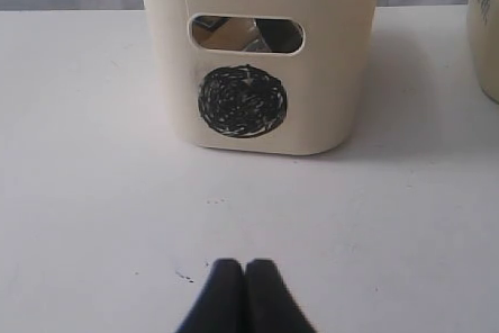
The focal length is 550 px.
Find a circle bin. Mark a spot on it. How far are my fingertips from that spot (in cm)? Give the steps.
Where the fingertips would meet: pixel (243, 299), depth: about 12.0 cm
Circle bin: pixel (327, 75), depth: about 38.8 cm
Ahead = object depth - fingertip depth = 38.8 - 12.0 = 26.8 cm
Right of the fingertips: about 6.2 cm
Down from the fingertips: about -8.5 cm
Total distance = sqrt(ahead^2 + right^2 + down^2) = sqrt(26.8^2 + 6.2^2 + (-8.5)^2) = 28.8 cm
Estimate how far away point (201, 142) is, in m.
0.443
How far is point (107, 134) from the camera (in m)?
0.473
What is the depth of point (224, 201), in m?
0.396
